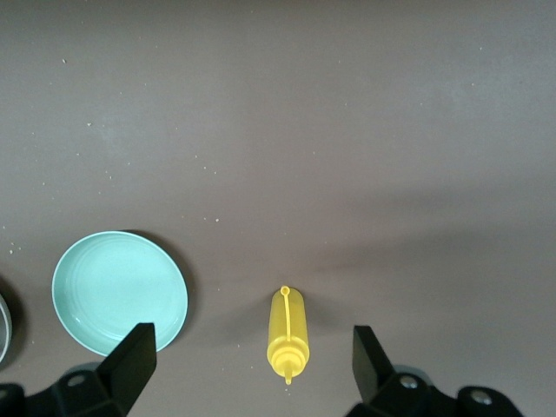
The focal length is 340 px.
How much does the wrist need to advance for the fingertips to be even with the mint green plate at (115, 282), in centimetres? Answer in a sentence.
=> To be level with the mint green plate at (115, 282), the gripper must still advance 33.4cm.
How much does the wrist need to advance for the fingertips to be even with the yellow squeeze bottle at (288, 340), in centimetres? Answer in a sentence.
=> To be level with the yellow squeeze bottle at (288, 340), the gripper must still advance 20.6cm.
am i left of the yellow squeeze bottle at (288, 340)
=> Yes.
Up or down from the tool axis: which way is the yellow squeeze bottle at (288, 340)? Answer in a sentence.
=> In the gripper's own frame, the vertical direction toward the yellow squeeze bottle at (288, 340) is down.
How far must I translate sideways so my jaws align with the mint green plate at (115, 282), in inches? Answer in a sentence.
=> Laterally, the mint green plate at (115, 282) lies away from the gripper tips by 9.3in left.
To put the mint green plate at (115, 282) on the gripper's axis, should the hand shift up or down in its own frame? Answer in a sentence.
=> In the gripper's frame, pointing straight at the mint green plate at (115, 282) requires the gripper to move down.
